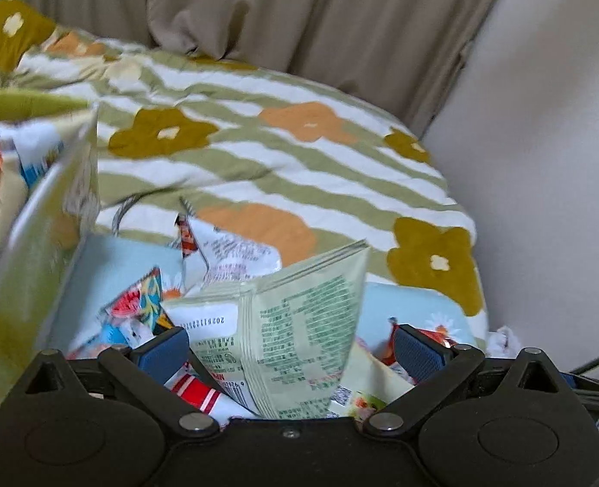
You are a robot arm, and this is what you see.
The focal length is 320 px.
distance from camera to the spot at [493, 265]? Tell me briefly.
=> Maybe 888 millimetres.
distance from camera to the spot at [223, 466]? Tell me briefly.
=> Maybe 46 millimetres.
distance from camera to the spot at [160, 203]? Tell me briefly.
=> Maybe 557 millimetres.
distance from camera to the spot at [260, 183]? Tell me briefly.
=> Maybe 678 millimetres.
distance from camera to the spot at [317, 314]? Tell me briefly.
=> Maybe 145 millimetres.
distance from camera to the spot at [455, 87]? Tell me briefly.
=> Maybe 1147 millimetres.
